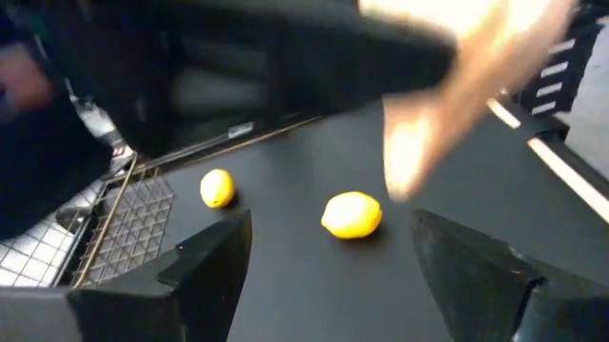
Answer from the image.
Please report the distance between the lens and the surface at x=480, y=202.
36 cm.
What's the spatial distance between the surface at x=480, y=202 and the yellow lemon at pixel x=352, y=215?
15 cm.
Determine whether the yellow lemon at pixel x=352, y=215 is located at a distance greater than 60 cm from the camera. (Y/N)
N.
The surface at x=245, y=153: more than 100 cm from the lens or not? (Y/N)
N.
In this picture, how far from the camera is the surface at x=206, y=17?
6 cm.
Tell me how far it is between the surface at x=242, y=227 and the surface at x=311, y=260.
30 cm.
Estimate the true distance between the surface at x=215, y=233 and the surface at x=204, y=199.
43 cm.
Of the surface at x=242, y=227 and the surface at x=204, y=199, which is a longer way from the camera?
The surface at x=204, y=199.
